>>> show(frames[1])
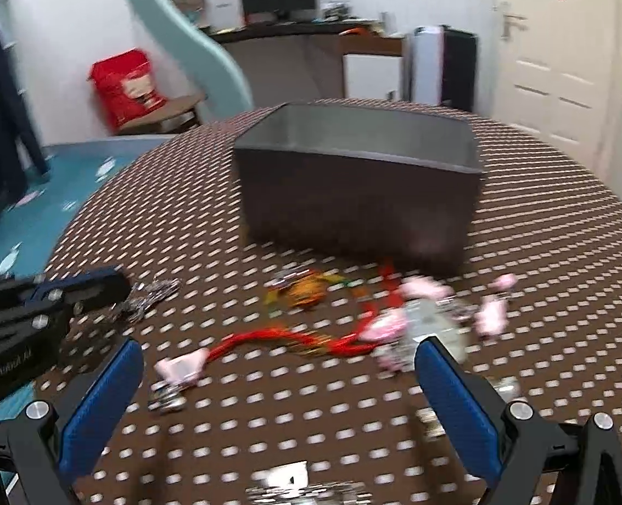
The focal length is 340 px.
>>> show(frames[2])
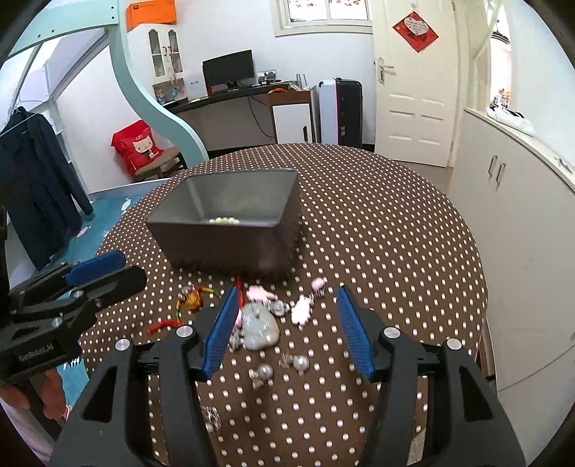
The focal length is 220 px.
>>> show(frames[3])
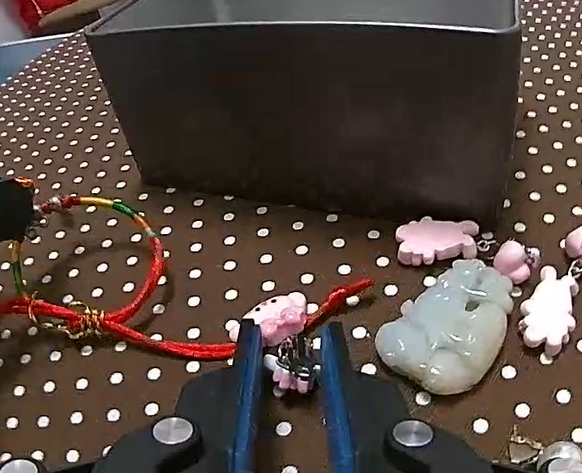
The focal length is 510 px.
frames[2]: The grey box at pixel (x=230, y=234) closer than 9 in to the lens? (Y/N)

Y

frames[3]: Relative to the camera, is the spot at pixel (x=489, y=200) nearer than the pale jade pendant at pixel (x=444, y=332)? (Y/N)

N

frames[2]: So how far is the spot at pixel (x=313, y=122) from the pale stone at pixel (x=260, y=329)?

63.2 in

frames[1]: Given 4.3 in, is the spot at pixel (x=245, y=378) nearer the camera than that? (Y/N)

N

